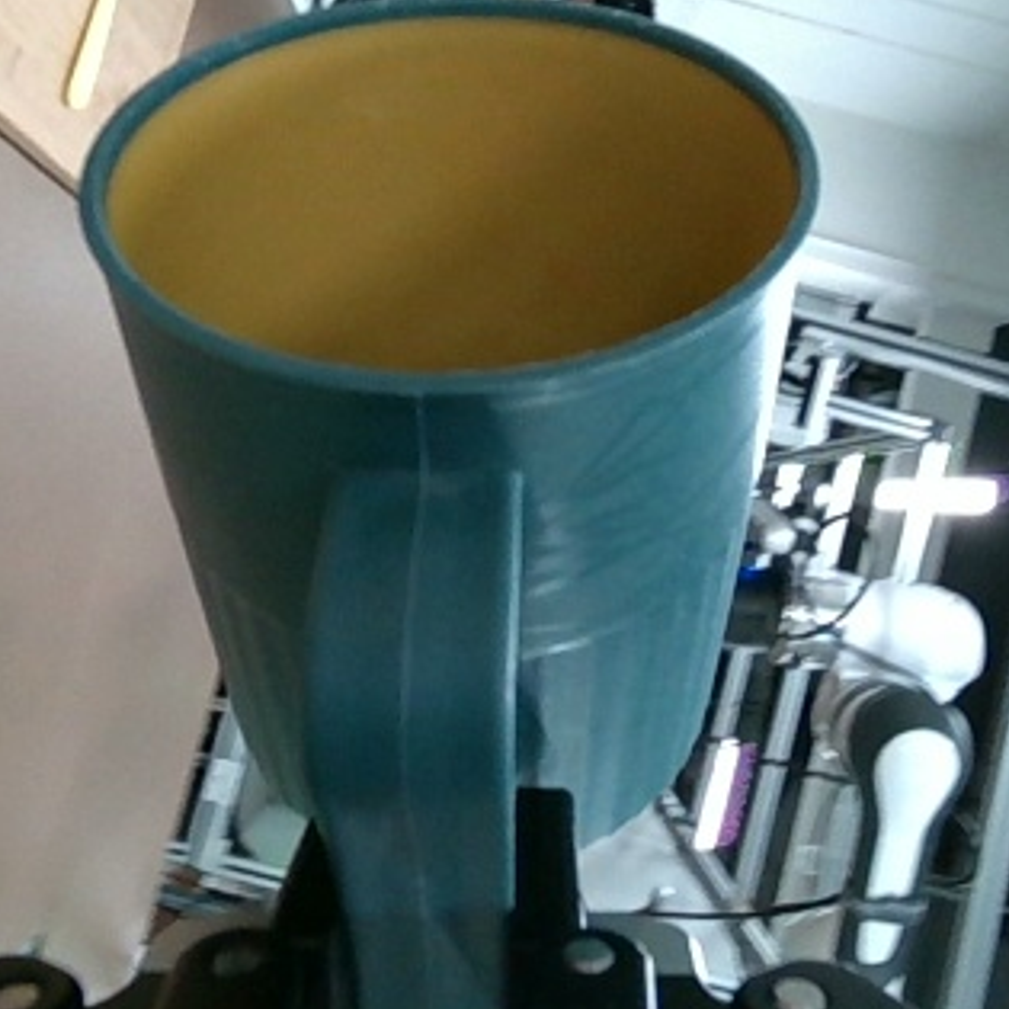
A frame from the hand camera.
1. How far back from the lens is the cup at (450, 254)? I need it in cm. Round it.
16 cm
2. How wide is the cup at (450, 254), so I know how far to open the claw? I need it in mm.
61 mm
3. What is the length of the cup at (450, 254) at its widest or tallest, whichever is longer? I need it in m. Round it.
0.10 m
